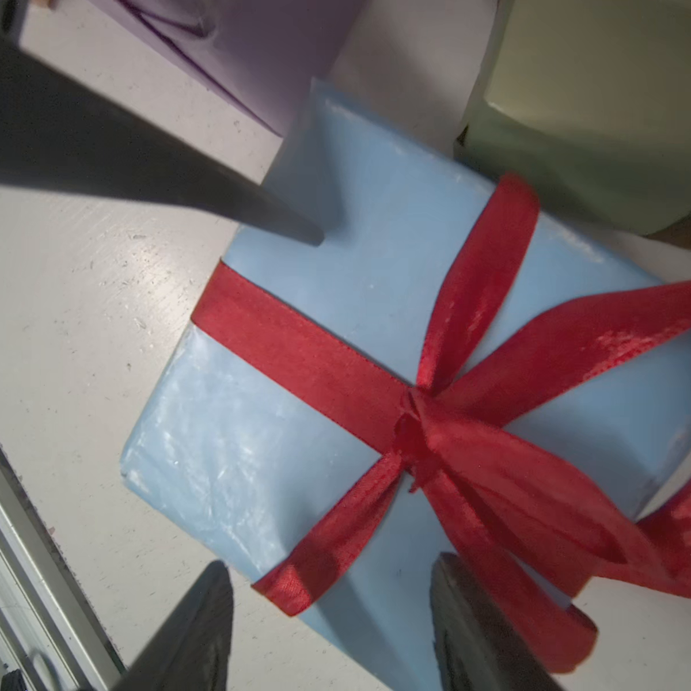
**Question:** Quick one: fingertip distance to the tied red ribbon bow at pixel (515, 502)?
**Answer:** Distance from the claw tips to the tied red ribbon bow is estimated at 5.7 cm.

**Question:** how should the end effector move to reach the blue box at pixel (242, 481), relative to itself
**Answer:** The three-part move needed to put the fingertips on the blue box is 1.8 cm left, 0.2 cm up and 2.9 cm forward.

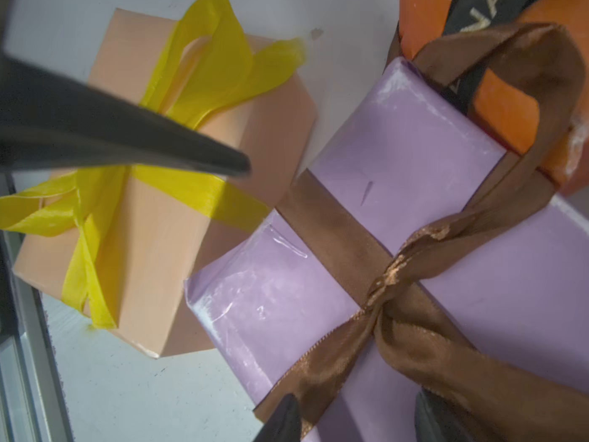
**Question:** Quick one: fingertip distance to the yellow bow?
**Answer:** Distance from the claw tips to the yellow bow is estimated at 16.7 cm.

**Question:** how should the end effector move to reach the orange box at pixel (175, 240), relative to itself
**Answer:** The three-part move needed to put the fingertips on the orange box at pixel (175, 240) is 8.5 cm left, 2.2 cm up and 7.2 cm forward.

